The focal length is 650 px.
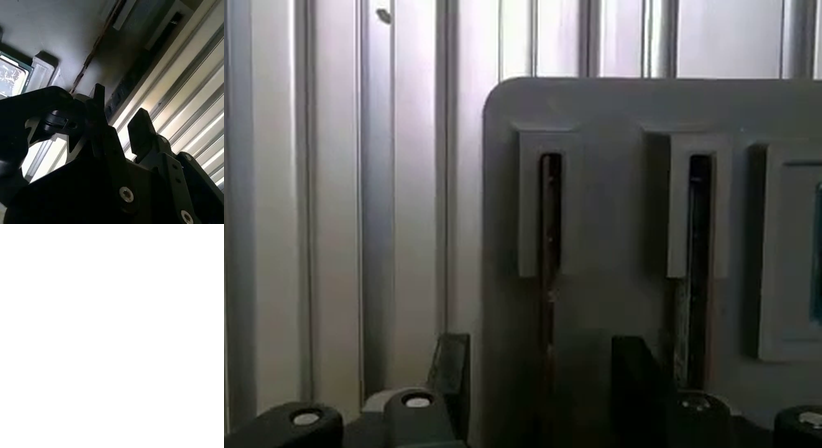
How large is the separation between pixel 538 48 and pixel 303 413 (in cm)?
11.4

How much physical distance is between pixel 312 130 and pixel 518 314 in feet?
0.256

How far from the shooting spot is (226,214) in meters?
0.182

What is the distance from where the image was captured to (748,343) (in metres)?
0.185

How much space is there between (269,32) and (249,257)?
0.211ft

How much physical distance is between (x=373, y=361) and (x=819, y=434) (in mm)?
123

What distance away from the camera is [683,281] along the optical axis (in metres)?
0.171

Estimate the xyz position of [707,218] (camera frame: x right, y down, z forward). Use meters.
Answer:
(0.045, -0.001, 0.160)

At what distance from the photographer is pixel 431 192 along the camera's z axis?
184 mm

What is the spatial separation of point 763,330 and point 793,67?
7.3 cm

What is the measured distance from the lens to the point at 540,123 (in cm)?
17.3

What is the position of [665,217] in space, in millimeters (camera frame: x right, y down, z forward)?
(38, -2, 177)

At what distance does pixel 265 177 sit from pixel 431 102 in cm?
5.2

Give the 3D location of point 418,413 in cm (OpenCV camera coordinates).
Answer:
(-1.8, 3.2, 11.1)

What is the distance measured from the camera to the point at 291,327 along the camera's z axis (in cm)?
18.8

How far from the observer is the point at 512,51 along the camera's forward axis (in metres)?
0.179

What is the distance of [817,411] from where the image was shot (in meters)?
0.116

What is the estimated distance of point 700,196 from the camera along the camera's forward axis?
160mm
